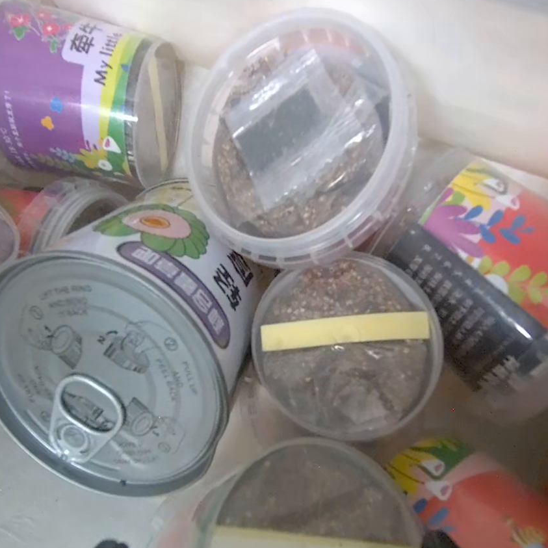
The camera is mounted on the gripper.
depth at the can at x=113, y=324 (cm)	12.9
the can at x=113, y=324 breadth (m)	0.093
